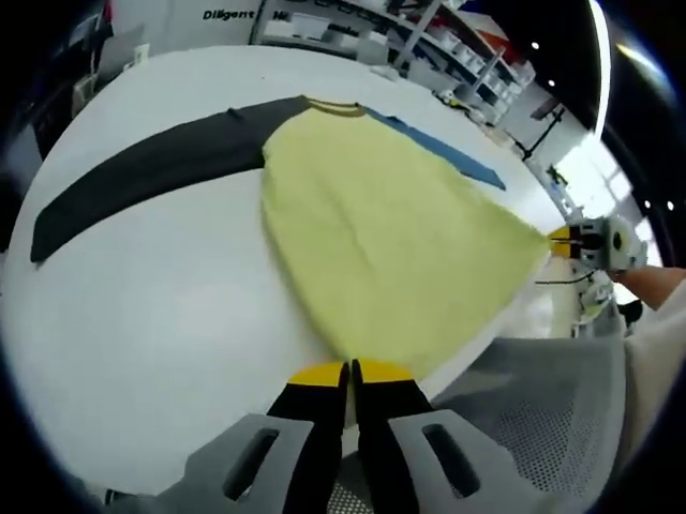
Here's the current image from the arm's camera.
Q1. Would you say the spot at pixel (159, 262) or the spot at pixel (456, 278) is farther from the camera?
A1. The spot at pixel (456, 278).

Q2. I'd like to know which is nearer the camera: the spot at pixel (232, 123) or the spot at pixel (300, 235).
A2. The spot at pixel (300, 235).

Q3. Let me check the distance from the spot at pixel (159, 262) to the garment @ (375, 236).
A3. 19.1 cm.

